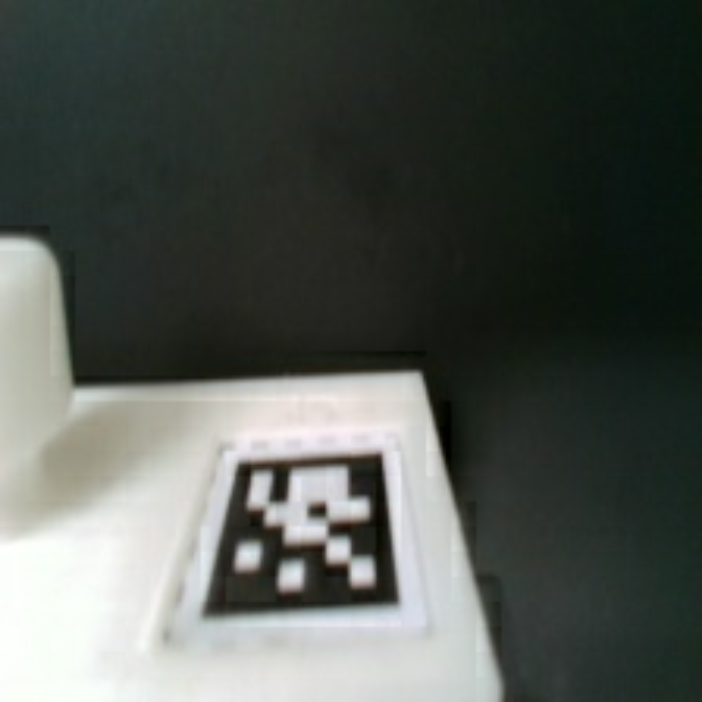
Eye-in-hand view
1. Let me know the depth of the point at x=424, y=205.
approx. 3.5in
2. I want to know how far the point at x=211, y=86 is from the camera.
approx. 3.4in
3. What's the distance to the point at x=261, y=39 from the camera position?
approx. 3.3in
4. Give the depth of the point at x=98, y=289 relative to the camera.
approx. 3.6in
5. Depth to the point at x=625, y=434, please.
approx. 3.8in
